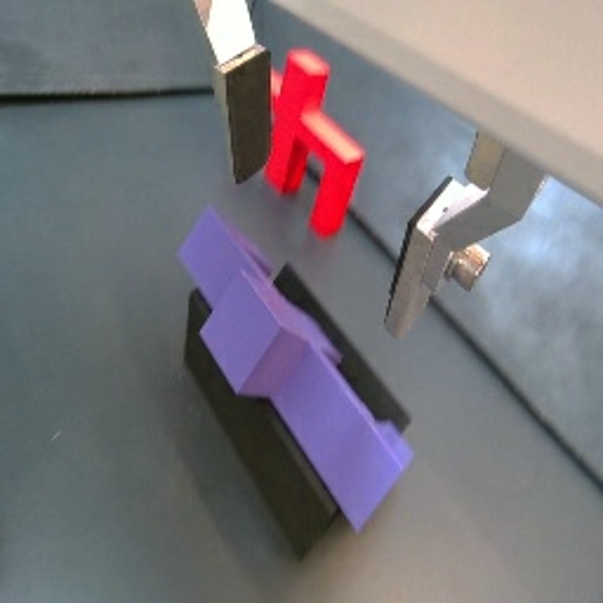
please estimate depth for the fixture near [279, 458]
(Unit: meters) Somewhere near 0.19 meters.
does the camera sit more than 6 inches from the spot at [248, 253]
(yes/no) Yes.
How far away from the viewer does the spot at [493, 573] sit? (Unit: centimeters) I'd estimate 23 centimeters.
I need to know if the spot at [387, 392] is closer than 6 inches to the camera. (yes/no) No.
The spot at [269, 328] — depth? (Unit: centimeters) The spot at [269, 328] sits about 16 centimeters away.
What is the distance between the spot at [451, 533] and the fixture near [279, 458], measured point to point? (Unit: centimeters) 13 centimeters
